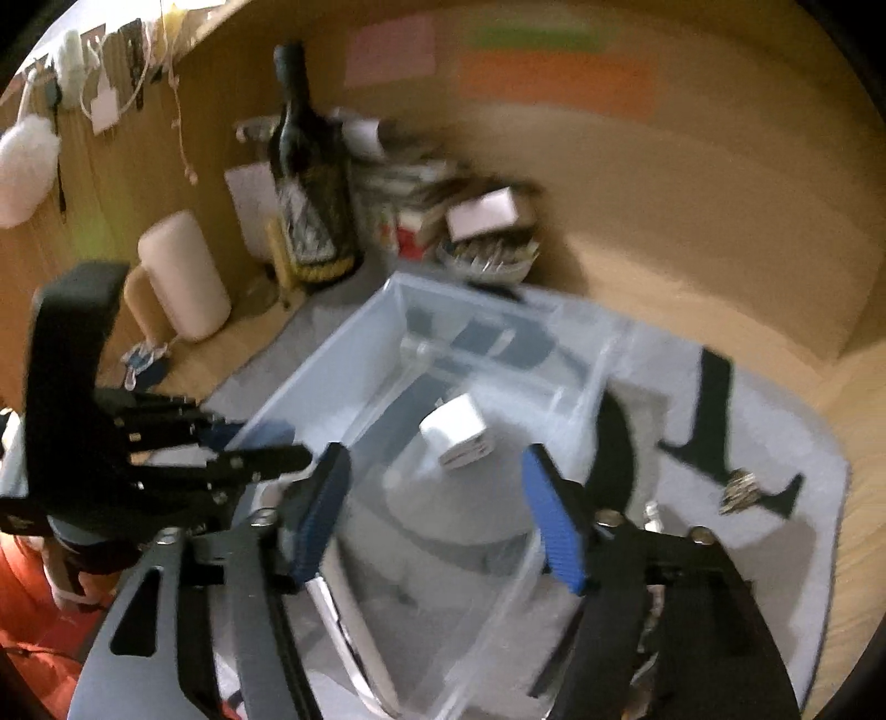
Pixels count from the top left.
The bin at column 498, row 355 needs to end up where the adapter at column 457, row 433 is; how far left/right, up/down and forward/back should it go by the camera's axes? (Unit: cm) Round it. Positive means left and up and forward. [3, -5, -5]
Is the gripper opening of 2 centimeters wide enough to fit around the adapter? no
